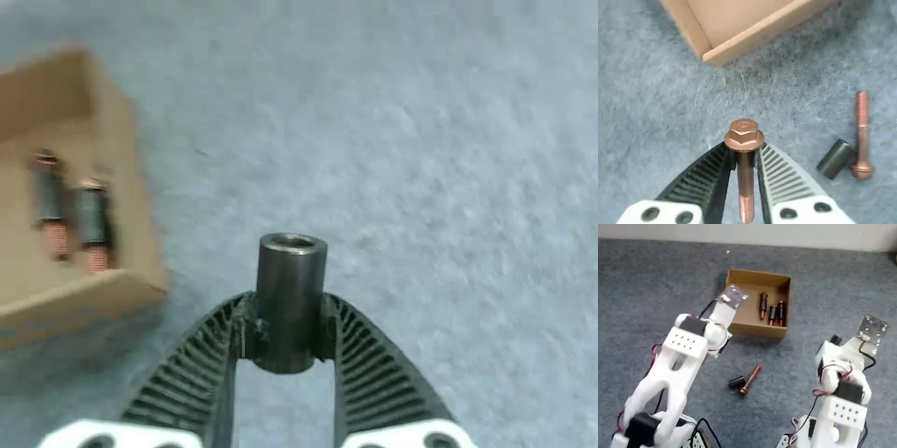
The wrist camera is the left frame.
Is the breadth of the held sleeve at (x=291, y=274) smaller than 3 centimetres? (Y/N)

Y.

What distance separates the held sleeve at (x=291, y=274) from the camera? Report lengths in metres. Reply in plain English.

The distance from the camera to the held sleeve at (x=291, y=274) is 0.11 metres.

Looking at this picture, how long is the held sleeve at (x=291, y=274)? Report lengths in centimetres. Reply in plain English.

The longest visible dimension of the held sleeve at (x=291, y=274) is 4 centimetres.

